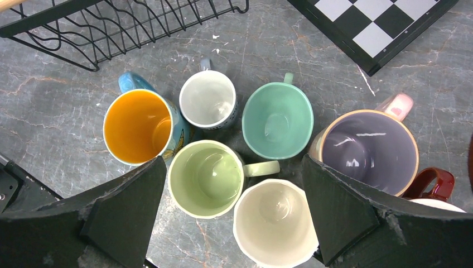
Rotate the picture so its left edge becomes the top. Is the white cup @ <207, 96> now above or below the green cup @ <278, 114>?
Above.
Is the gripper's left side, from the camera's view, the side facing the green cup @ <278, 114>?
No.
